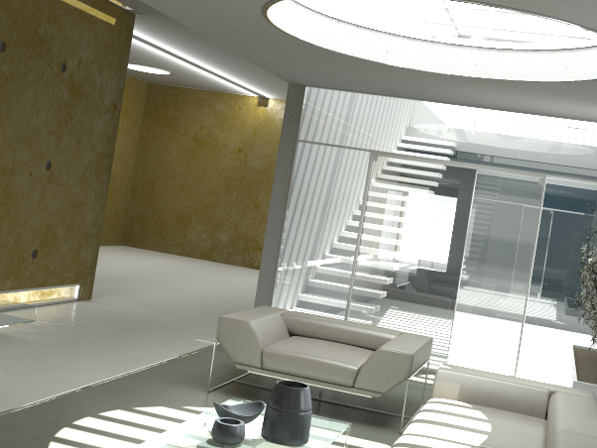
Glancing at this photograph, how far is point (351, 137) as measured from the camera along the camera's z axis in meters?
9.12

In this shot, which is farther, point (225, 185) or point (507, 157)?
point (225, 185)

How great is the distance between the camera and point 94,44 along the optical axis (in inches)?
370

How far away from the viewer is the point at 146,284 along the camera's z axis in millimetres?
12226

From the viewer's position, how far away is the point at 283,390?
4.81m

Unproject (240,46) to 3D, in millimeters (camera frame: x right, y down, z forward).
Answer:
(-483, -1488, 7339)

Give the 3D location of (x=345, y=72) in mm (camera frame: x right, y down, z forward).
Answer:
(426, -1367, 7894)

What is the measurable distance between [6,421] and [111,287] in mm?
6275

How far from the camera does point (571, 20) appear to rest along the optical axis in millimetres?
4620

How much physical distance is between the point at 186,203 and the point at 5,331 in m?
9.76

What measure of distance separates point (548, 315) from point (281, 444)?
10520 millimetres

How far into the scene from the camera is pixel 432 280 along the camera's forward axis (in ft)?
28.9

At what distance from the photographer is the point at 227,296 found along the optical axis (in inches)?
482

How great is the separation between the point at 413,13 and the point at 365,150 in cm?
283

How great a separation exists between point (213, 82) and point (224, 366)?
9.12 m

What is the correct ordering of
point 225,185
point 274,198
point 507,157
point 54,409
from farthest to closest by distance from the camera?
point 225,185 > point 274,198 > point 507,157 > point 54,409

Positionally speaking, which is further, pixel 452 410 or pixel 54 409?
pixel 54 409

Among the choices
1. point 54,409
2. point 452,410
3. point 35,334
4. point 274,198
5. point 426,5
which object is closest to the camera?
point 452,410

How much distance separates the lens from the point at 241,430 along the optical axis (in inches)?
183

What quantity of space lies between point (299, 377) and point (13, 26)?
423 cm

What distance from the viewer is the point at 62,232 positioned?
942cm

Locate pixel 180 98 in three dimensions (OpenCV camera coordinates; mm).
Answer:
(-2315, -2482, 17454)

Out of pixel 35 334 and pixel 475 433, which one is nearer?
pixel 475 433
